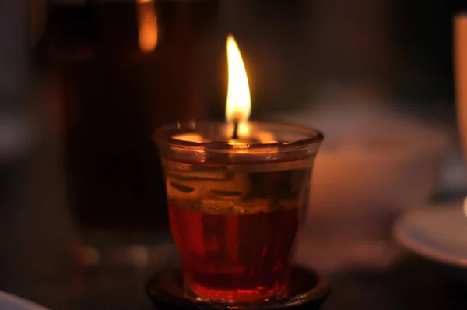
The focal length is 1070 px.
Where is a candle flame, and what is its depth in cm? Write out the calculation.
Position in the image: (237, 87)
Endpoints: (231, 35), (241, 132)
Apparent size = √((241 − 231)² + (132 − 35)²) = 98 px
Real size ≈ 4.0 cm
Depth = focal length × real size / apparent size = 1070 × 4.0 / 98 = 43.7 cm
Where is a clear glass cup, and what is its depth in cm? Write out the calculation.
Position in the image: (236, 206)
Endpoints: (233, 301), (251, 121)
Apparent size = √((251 − 233)² + (301 − 121)²) = 181 px
Real size ≈ 6.7 cm
Depth = focal length × real size / apparent size = 1070 × 6.7 / 181 = 39.6 cm
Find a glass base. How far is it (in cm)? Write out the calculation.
Position in the image: (233, 294)
Endpoints: (184, 292), (286, 295)
Apparent size = √((286 − 184)² + (295 − 292)²) = 102 px
Real size ≈ 3.9 cm
Depth = focal length × real size / apparent size = 1070 × 3.9 / 102 = 40.9 cm
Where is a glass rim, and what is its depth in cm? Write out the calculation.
Position in the image: (226, 146)
Endpoints: (152, 135), (322, 136)
Apparent size = √((322 − 152)² + (136 − 135)²) = 170 px
Real size ≈ 6.4 cm
Depth = focal length × real size / apparent size = 1070 × 6.4 / 170 = 40.3 cm
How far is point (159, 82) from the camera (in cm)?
53.3
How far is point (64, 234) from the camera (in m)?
0.56
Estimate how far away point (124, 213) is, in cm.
53.5
